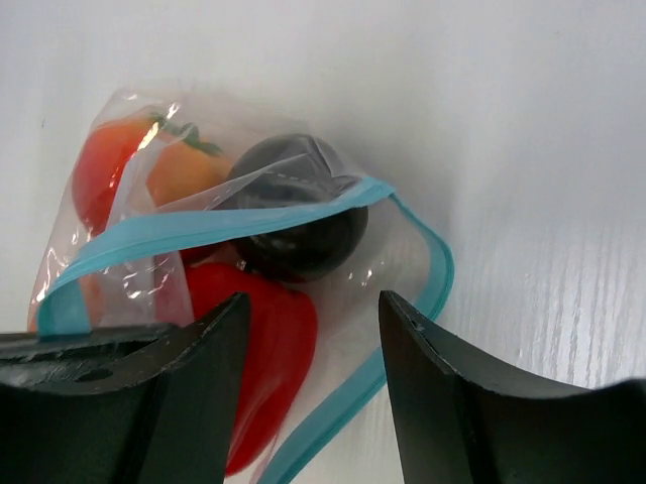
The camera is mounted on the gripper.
Q1. Can you tell me whether the zip-top bag at column 404, row 252 or the orange fruit at column 182, row 171 is closer to the camera?
A1. orange fruit

Q2. Can you tell me whether the red pepper at column 267, row 353 or the light-blue zip strip at column 201, row 229 is closer to the camera?
A2. light-blue zip strip

Q3. Can you tell me whether point column 236, row 68 or point column 598, row 281 is closer to the camera?
A3. point column 598, row 281

Q4. Can you tell me whether point column 279, row 438 or point column 565, row 193 is closer to the camera?
A4. point column 565, row 193

Q5. What distance separates point column 192, row 159 from the camera? Measure in cm. A rough figure will do. Leave out the unit.
A5. 17

Q6. Tell me how far into the scene point column 557, row 246 sits, measured from the camera. Measure in cm. A rough figure will do. Leave out the unit.
A6. 17

